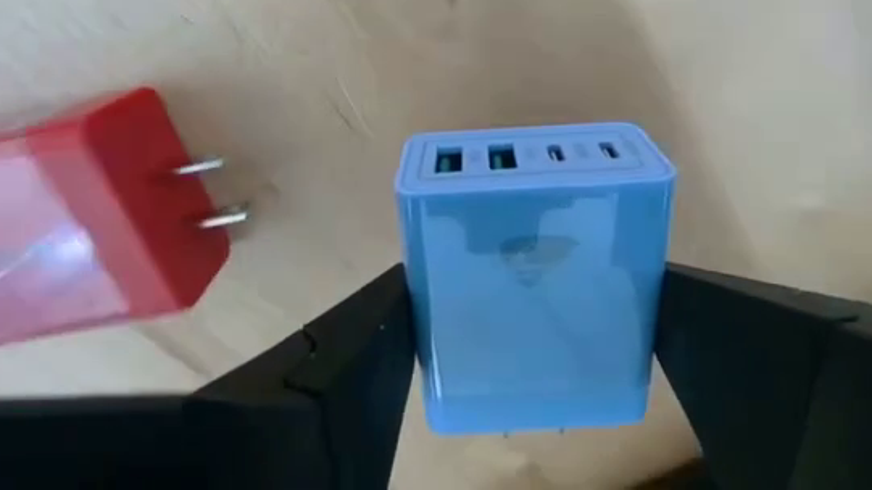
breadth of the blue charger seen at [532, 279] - 4.4 centimetres
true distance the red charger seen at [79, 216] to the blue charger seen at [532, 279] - 8.7 centimetres
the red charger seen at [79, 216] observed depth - 10.0 centimetres
